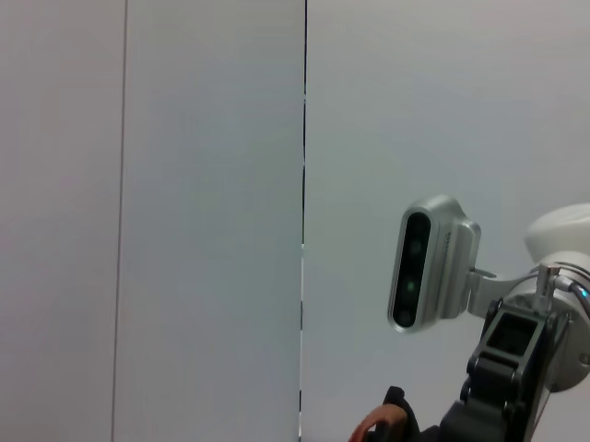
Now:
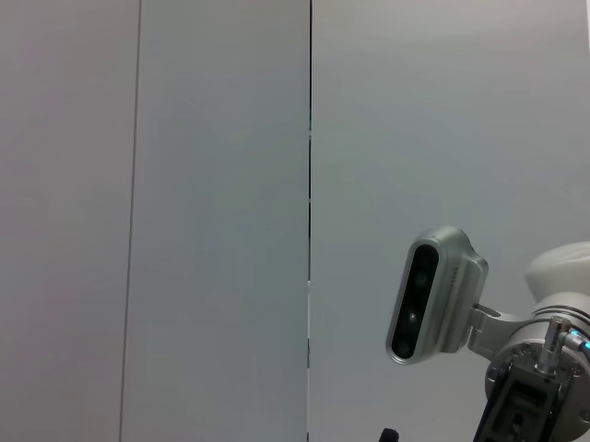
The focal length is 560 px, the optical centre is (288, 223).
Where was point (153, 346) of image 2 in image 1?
[147, 307]
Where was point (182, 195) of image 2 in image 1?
[174, 153]
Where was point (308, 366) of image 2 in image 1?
[302, 328]
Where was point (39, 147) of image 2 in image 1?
[24, 100]
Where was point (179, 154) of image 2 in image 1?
[171, 110]
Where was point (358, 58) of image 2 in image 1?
[356, 12]
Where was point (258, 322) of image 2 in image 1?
[253, 284]
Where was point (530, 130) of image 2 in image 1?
[532, 89]
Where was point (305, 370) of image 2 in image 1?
[299, 331]
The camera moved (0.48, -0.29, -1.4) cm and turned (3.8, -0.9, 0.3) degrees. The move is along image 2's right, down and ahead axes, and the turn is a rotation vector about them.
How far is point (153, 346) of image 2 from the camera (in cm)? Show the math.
Same point in image 1: (147, 307)
Lens distortion: small
Corrected for the turn = (147, 307) rotated by (-3.8, 0.9, -0.3) degrees = (155, 346)
Shift in x = 155 - 153 = 2 px, too small to triangulate
Estimated depth ~ 53.8 cm
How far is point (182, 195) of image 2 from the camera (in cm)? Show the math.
Same point in image 1: (174, 153)
Lens distortion: small
Corrected for the turn = (174, 153) rotated by (-3.8, 0.9, -0.3) degrees = (184, 191)
Shift in y = 191 - 195 = -4 px, too small to triangulate
Estimated depth ~ 59.0 cm
